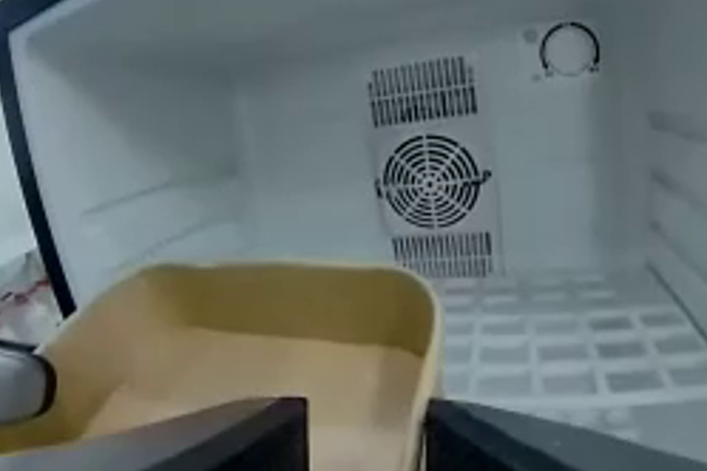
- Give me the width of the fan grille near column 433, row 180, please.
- About 7.8 cm across.
